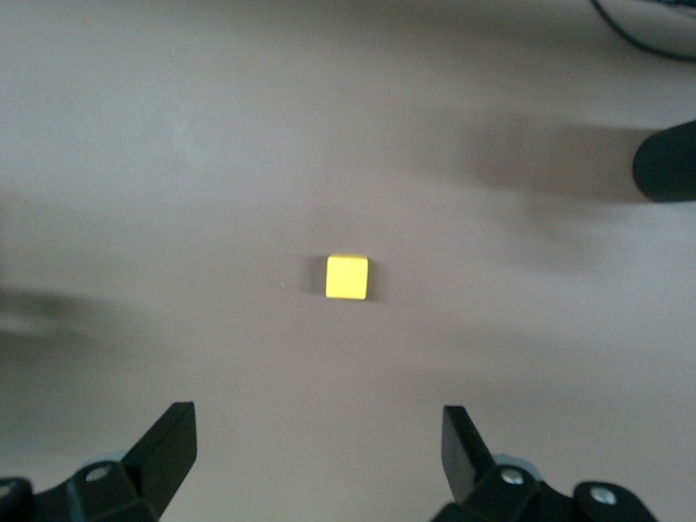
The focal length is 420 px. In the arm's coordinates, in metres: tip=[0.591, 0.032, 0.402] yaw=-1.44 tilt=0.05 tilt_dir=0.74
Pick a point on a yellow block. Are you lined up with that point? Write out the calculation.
Yellow block: at (346, 271)
Where the gripper would land: (347, 289)
Gap right in the picture ≈ -0.001 m
Gap up in the picture ≈ 0.022 m
Picture right, in the arm's axes = (cos(yaw), sin(yaw)) = (cos(-1.44), sin(-1.44)) = (0.130, -0.991)
Picture up, in the arm's axes = (-sin(yaw), cos(yaw)) = (0.991, 0.130)
Move = gap right × picture right + gap up × picture up = -0.001 × (0.130, -0.991) + 0.022 × (0.991, 0.130) = (0.022, 0.004) m
Target = tip + move = (0.591, 0.032) + (0.022, 0.004) = (0.613, 0.036) m
Length of the move = √(0.022² + 0.004²) = 0.022 m
Lined up (within 0.02 m)? 0.022 ≥ 0.02, so no
